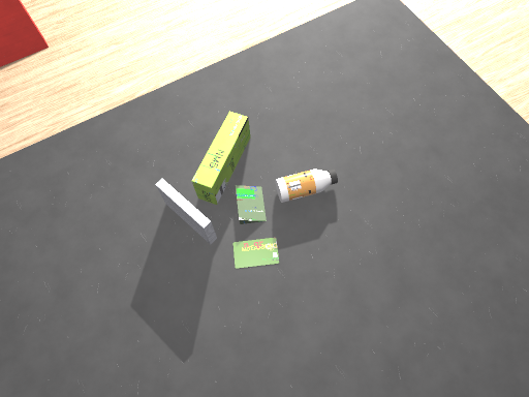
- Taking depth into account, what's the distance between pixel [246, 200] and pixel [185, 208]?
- roughly 14 centimetres
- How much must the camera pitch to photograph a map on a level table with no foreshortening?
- roughly 26 degrees
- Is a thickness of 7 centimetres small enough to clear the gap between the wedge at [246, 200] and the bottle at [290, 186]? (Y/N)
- N
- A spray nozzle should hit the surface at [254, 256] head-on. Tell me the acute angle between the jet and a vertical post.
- roughly 0 degrees
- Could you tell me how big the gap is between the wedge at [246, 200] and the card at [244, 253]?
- roughly 4 centimetres
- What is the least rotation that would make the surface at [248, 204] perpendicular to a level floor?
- roughly 68 degrees
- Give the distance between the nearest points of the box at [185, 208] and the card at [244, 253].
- roughly 3 centimetres
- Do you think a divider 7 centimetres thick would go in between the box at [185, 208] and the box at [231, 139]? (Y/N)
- N
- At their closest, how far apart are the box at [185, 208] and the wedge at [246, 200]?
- roughly 5 centimetres
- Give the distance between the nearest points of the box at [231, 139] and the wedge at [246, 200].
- roughly 2 centimetres
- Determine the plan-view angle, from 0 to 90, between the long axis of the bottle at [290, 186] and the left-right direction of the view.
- roughly 15 degrees
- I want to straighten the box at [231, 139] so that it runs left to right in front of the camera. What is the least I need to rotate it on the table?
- roughly 68 degrees
